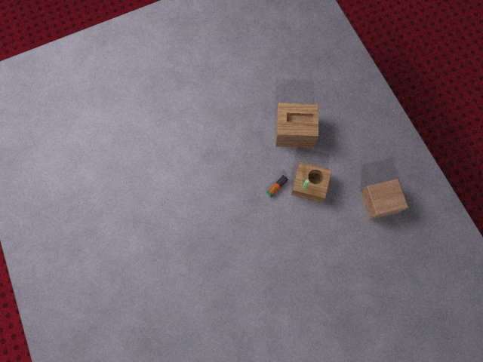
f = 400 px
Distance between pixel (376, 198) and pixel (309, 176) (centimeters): 13.1 centimeters
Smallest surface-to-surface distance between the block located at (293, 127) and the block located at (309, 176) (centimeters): 4.4 centimeters
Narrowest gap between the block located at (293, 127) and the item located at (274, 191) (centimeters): 6.2 centimeters
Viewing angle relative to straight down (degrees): 16°
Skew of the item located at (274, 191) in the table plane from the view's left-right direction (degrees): 47°
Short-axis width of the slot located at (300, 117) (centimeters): 1.8 centimeters
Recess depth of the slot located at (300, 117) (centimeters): 1.2 centimeters
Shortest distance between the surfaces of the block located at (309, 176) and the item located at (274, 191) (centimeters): 1.3 centimeters
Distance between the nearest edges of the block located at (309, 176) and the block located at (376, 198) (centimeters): 6.7 centimeters
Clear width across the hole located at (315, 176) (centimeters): 2.9 centimeters
